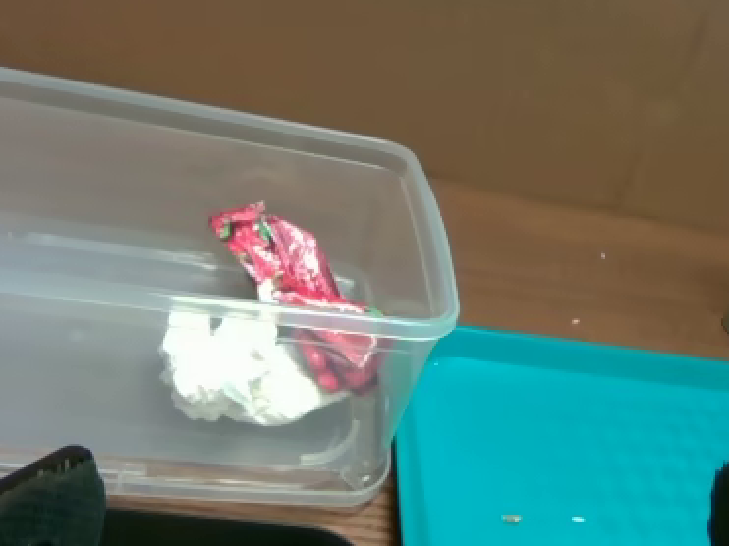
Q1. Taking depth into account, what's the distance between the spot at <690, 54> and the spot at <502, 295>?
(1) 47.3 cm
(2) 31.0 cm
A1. 2

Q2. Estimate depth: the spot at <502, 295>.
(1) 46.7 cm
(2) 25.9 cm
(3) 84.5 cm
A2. 1

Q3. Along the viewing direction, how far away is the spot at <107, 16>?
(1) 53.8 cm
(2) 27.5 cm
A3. 1

